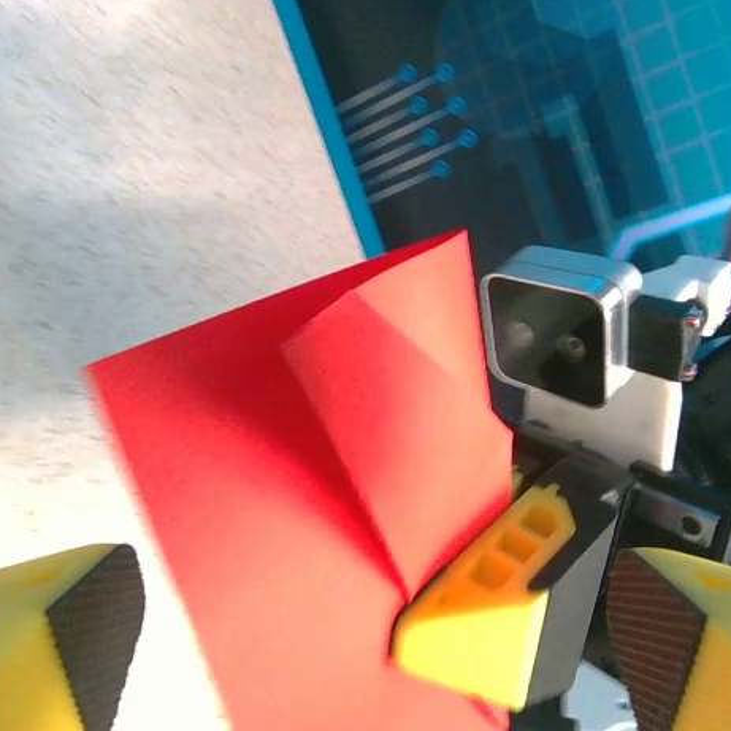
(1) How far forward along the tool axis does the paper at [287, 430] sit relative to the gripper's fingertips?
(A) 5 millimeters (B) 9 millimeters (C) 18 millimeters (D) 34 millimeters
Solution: D
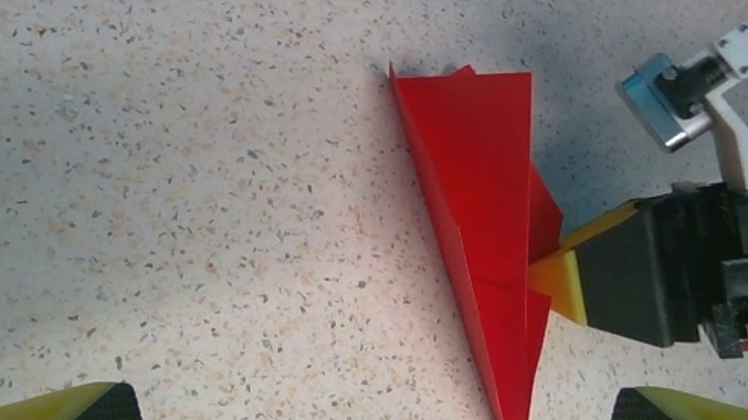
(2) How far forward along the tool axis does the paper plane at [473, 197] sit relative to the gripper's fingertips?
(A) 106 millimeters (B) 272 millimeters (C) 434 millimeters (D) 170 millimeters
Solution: D
